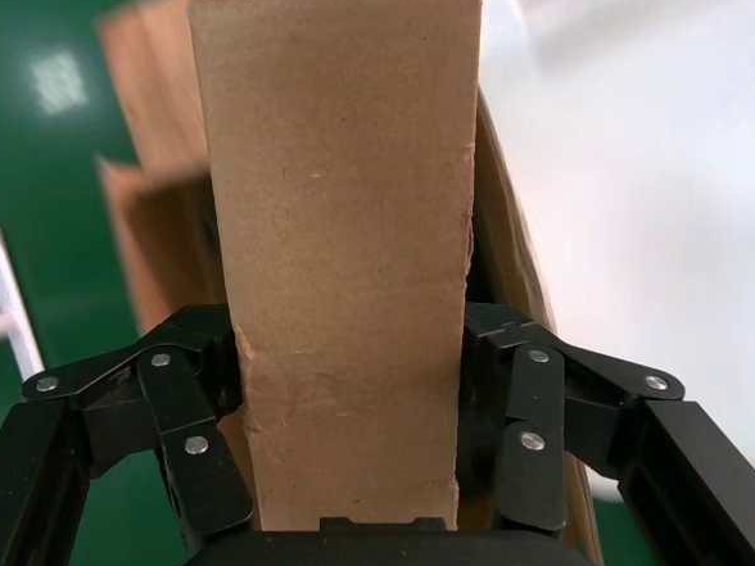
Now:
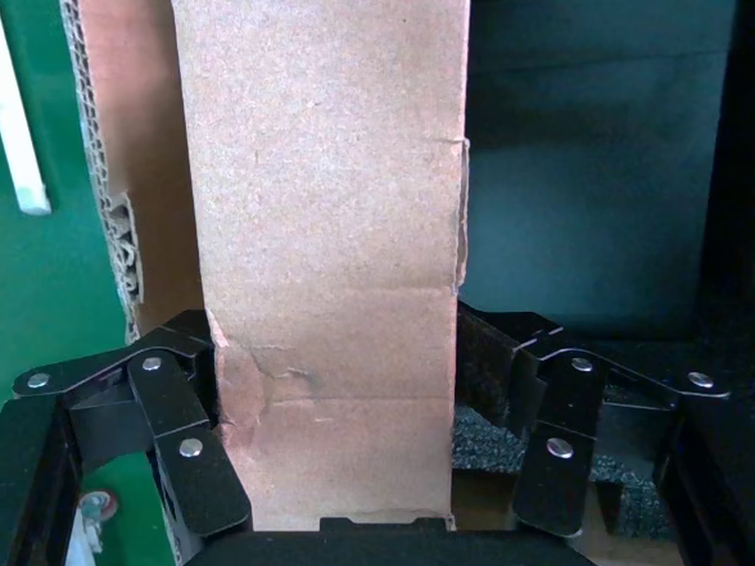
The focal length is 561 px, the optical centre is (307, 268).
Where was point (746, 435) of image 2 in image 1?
on the gripper
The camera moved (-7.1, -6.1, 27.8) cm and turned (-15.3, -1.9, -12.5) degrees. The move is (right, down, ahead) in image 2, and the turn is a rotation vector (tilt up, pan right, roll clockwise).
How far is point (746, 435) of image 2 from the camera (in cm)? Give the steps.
In image 1: it moves with the camera, so can't triangulate
Estimated depth ≈ 9.7 cm
